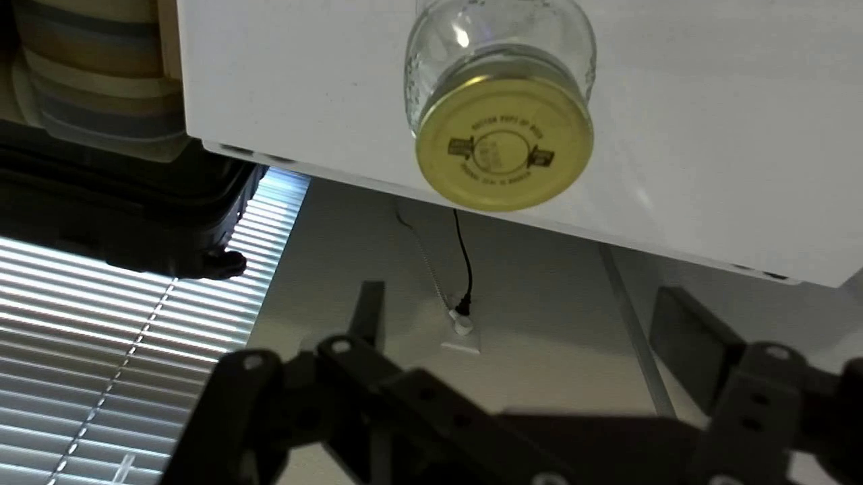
If a banner gradually covered the image from the bottom up, which of the yellowish-gold cap at (504, 133) or the bottle at (501, 52) would be hidden first?
=> the yellowish-gold cap
Sweeping upward from the bottom border of the picture, would the yellowish-gold cap at (504, 133) be reached before the bottle at (501, 52)?
=> yes
